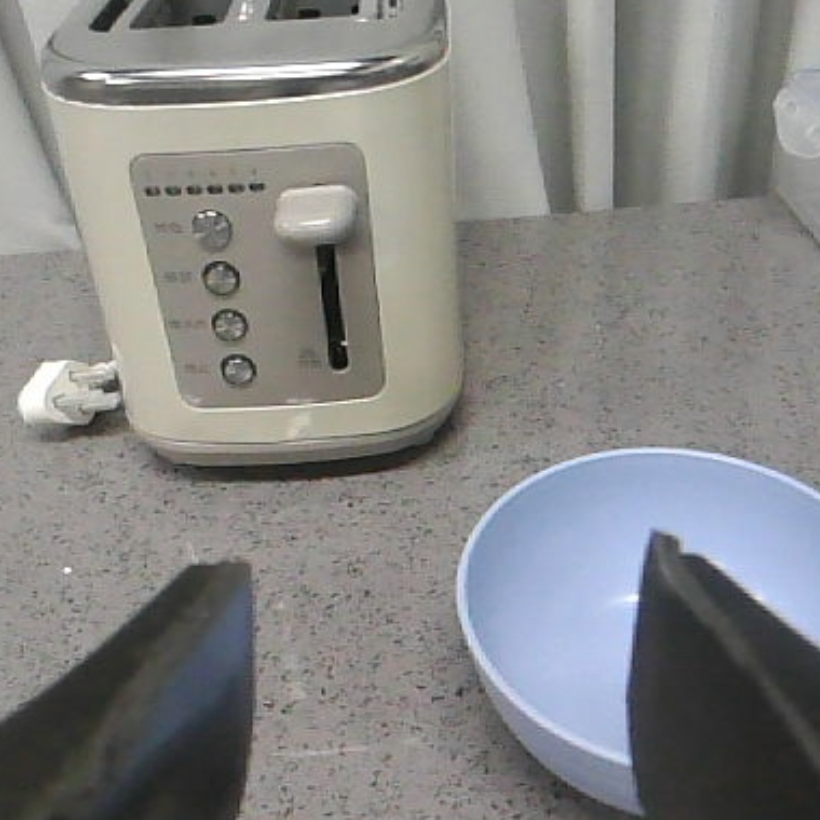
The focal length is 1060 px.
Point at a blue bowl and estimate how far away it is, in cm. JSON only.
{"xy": [551, 566], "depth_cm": 37.2}
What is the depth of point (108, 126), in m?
0.367
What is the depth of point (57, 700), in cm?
8.3
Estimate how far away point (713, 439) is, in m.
0.471
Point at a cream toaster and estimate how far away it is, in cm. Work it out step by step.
Position in the image: (249, 83)
Edges: (77, 212), (449, 184)
Size in the image = sqrt((449 - 77)^2 + (212 - 184)^2) = 373 px
Real size ≈ 13.9 cm
Depth = focal length * real size / size in the image = 1060 * 13.9 / 373 = 39.5 cm
